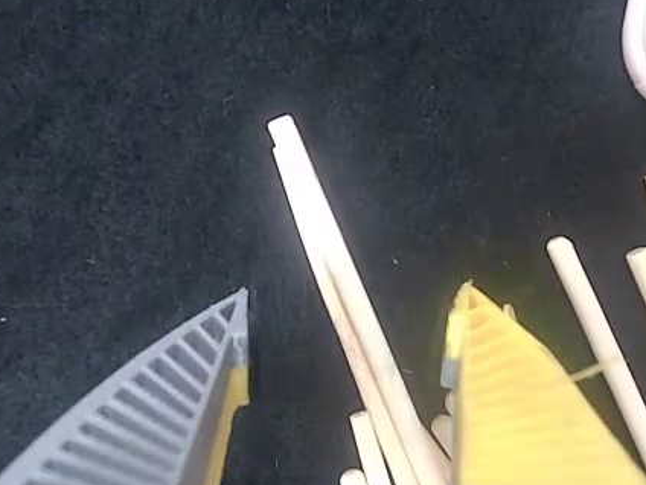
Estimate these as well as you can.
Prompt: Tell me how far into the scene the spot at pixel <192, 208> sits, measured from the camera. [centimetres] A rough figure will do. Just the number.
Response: 16

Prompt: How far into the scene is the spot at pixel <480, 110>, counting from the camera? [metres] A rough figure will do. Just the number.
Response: 0.17

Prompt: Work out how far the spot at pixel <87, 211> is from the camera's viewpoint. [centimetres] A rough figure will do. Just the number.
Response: 16

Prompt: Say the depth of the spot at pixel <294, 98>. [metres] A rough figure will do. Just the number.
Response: 0.16

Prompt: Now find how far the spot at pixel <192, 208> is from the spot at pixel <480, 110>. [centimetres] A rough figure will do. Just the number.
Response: 7

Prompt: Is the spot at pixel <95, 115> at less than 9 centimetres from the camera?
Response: no

